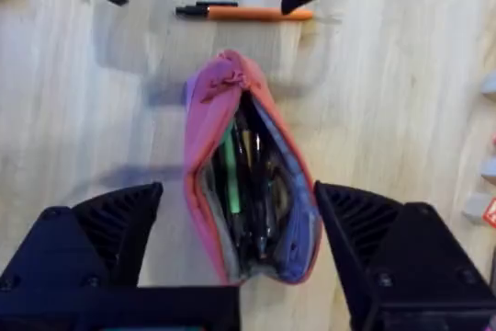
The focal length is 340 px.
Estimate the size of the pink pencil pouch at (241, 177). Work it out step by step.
True span ≈ 22.0 cm
Endpoints: (196, 73), (288, 282)
Span in pixels = √((288 − 196)² + (282 − 73)²) = 228 px
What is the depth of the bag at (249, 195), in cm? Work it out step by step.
True span ≈ 21.9 cm
Endpoints: (197, 72), (287, 282)
Span in pixels = √((287 − 197)² + (282 − 72)²) = 228 px
Distance from the camera = focal length × true span / span in pixels = 340 × 21.9 / 228 = 32.7 cm
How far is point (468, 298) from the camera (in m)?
0.103
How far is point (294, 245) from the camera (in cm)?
32.3
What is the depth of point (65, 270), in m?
0.115
